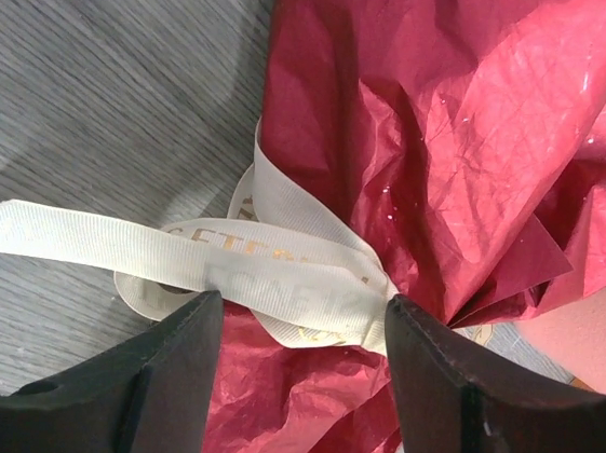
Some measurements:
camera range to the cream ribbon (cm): 13
